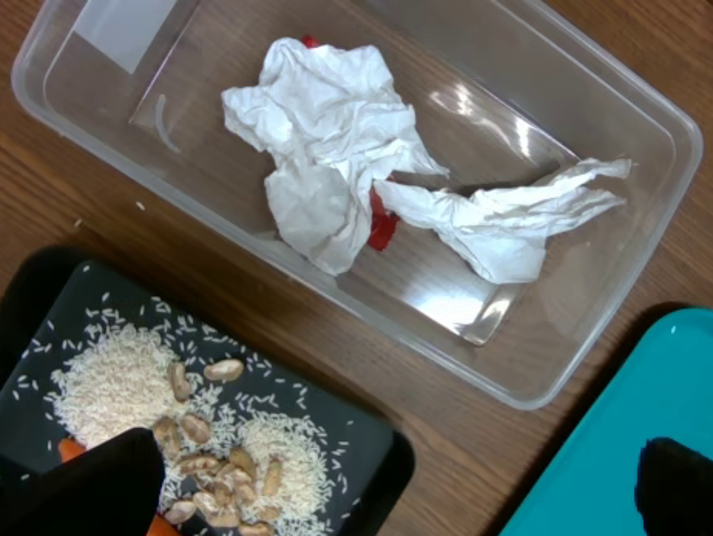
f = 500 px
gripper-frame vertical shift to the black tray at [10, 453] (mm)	down by 177
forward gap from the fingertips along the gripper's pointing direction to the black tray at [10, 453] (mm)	175
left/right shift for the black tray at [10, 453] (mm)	left by 262
